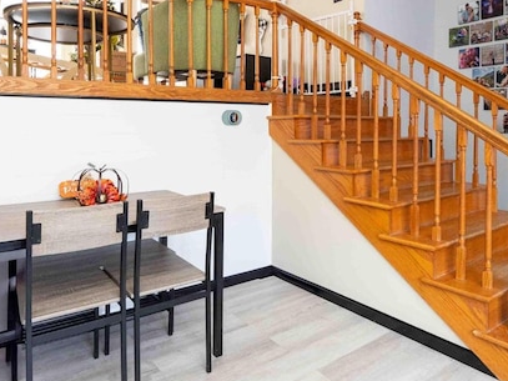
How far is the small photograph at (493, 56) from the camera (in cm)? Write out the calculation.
Opposite edges: (480, 54), (504, 54)
Actual size ~ 23.7 cm
Apparent size = 504 - 480 = 24 px
Focal length ~ 420 px
Distance from the camera = focal length * actual size / apparent size = 420 * 23.7 / 24 = 414.8 cm
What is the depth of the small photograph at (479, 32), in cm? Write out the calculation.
Opposite edges: (481, 21), (481, 43)
Actual size ~ 21.6 cm
Apparent size = 43 - 21 = 22 px
Distance from the camera = focal length * actual size / apparent size = 420 * 21.6 / 22 = 412.4 cm
